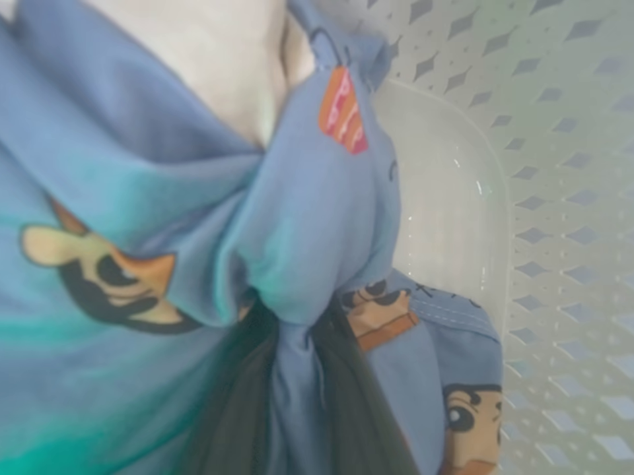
Operator: Need depth of point (450, 252) from the camera. Give it in centimeters. Return JSON.
Robot: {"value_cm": 11.6}
Operator: What distance separates point (525, 238) from the camera (centimeters)? Return JSON.
Robot: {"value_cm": 11.0}
Operator: What is the distance between point (525, 238) and point (421, 273), measured point to point (centimeters)? Return JSON.
Robot: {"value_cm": 3.6}
